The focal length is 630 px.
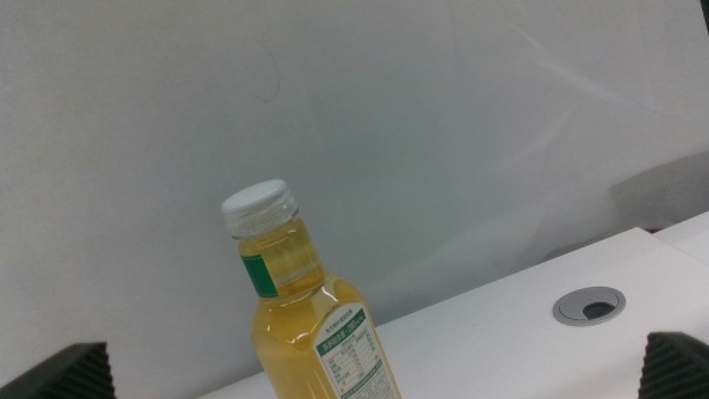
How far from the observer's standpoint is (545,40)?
600 millimetres

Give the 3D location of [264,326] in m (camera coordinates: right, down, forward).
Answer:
(-0.051, 0.072, 0.355)

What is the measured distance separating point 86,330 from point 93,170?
5.78 inches

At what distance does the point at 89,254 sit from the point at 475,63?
385 mm

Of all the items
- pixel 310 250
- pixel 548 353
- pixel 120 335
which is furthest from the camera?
pixel 120 335

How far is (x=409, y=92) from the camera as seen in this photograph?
57.9cm

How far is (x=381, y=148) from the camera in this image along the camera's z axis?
0.584m

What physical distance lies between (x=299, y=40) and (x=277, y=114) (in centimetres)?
6.6

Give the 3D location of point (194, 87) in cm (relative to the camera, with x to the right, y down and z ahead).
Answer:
(-13.5, -9.4, 53.6)

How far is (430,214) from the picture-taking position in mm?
611

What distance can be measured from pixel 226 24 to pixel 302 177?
14.5cm

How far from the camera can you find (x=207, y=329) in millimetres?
589

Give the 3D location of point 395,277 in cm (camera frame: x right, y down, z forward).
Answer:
(4.0, 7.6, 61.6)

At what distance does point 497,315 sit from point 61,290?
37.9cm

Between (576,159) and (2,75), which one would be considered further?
(576,159)

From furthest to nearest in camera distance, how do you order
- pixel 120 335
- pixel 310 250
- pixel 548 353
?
pixel 120 335 → pixel 548 353 → pixel 310 250

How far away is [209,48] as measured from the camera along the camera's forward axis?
0.531 meters

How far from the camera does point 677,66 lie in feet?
2.098

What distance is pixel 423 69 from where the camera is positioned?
1.892 ft

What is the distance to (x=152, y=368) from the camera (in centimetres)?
58.7

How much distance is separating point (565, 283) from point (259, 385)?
0.286 meters

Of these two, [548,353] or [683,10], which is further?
[683,10]

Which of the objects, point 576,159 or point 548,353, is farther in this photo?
point 576,159
